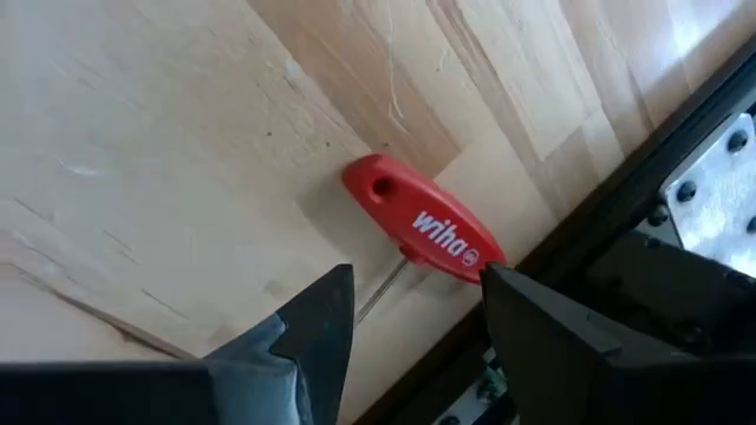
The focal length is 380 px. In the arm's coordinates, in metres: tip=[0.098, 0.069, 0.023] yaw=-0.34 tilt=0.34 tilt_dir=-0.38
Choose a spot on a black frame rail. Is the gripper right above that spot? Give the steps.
Black frame rail: at (612, 195)
Going straight down, the gripper lands at: (391, 243)
Gap right in the picture ≈ 0.103 m
Gap up in the picture ≈ 0.006 m
Picture right, in the arm's axes = (cos(yaw), sin(yaw)) = (cos(-0.34), sin(-0.34)) = (0.943, -0.333)
Picture up, in the arm's axes = (-sin(yaw), cos(yaw)) = (0.333, 0.943)
Move = gap right × picture right + gap up × picture up = 0.103 × (0.943, -0.333) + 0.006 × (0.333, 0.943) = (0.099, -0.029) m
New position = tip + move = (0.098, 0.069) + (0.099, -0.029) = (0.197, 0.040) m
Length of the move = √(0.099² + (-0.029)²) = 0.103 m
Lined up (within 0.02 m)? 0.103 ≥ 0.02, so no
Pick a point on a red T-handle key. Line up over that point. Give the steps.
Red T-handle key: at (424, 224)
Going straight down, the gripper lands at: (391, 243)
Gap right in the picture ≈ 0.010 m
Gap up in the picture ≈ 0.007 m
Picture right, in the arm's axes = (cos(yaw), sin(yaw)) = (cos(-0.34), sin(-0.34)) = (0.943, -0.333)
Picture up, in the arm's axes = (-sin(yaw), cos(yaw)) = (0.333, 0.943)
Move = gap right × picture right + gap up × picture up = 0.010 × (0.943, -0.333) + 0.007 × (0.333, 0.943) = (0.012, 0.003) m
New position = tip + move = (0.098, 0.069) + (0.012, 0.003) = (0.110, 0.072) m
Length of the move = √(0.012² + 0.003²) = 0.012 m
Lined up before the move (within 0.02 m)? 0.012 < 0.02, so yes
